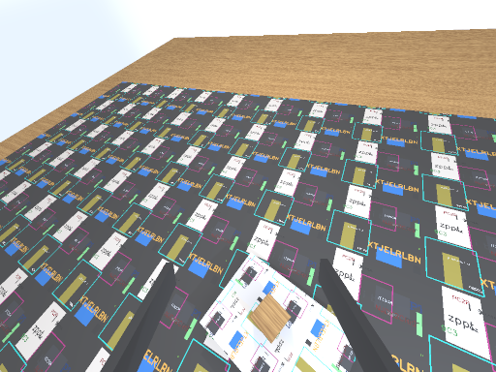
* **3D dist the surface at (259, 316) to the book at (297, 342):** 3.0 in
* **the surface at (460, 351) observed depth:** 11.0 in
* **depth reading for the block at (269, 316):** 10.9 in
